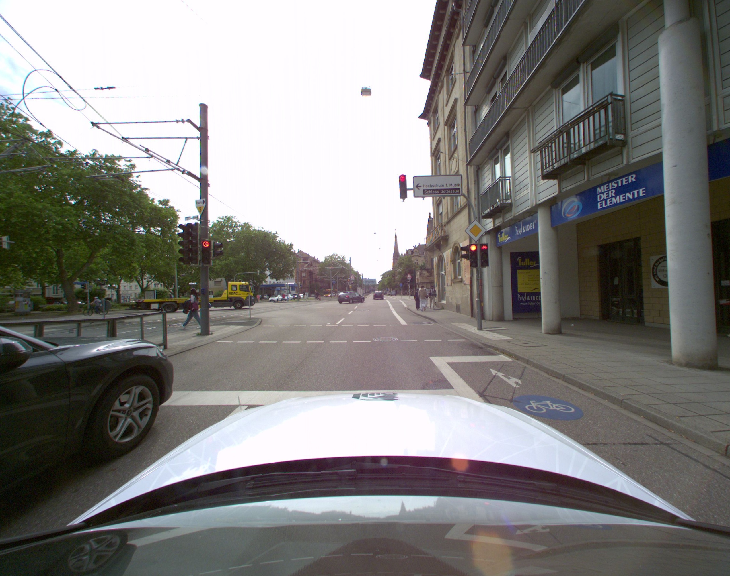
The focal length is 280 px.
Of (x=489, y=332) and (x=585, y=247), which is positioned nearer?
(x=489, y=332)

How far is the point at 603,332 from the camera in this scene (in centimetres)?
802

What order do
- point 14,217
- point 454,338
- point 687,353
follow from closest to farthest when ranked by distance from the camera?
point 687,353 → point 454,338 → point 14,217

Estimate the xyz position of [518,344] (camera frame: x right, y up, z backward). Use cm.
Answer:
(383, -138, -686)

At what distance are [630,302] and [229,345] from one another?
45.9 feet

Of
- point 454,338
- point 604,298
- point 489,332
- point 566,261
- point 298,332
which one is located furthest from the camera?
point 566,261

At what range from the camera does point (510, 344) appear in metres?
6.84

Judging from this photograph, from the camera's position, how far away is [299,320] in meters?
14.9

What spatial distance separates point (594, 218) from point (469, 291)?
5709 mm

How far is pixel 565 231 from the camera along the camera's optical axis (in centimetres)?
1196

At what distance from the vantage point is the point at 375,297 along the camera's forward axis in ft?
157

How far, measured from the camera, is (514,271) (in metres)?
12.1

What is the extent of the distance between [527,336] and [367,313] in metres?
12.1

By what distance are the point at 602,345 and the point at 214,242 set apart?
38.1ft

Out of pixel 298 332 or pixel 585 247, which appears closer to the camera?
pixel 298 332

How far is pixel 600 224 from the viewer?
10.7 m

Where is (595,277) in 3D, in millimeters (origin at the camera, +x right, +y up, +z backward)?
(9288, 433, -11038)

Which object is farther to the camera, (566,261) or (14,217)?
(14,217)

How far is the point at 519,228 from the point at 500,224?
1053 mm

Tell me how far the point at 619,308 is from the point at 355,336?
10.4 m

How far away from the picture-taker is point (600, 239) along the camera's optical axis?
1071 cm

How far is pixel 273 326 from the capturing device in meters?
12.2

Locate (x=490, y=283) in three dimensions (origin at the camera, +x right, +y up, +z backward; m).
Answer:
(5.53, 0.18, -12.14)
